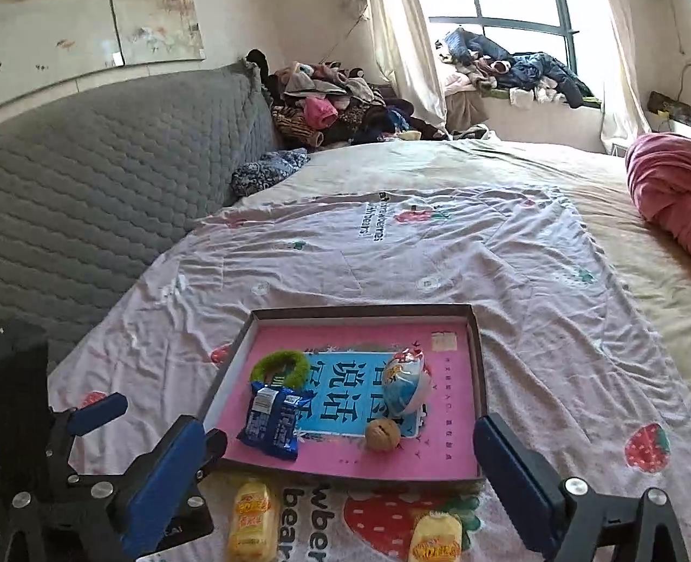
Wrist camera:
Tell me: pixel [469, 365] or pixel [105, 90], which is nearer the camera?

pixel [469, 365]

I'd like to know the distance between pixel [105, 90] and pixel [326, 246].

934 mm

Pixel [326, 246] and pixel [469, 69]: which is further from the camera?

pixel [469, 69]

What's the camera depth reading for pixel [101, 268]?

665 mm

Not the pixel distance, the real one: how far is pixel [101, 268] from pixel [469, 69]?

2662 mm

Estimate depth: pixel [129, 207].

766 mm

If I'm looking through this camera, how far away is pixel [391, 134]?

1719 mm

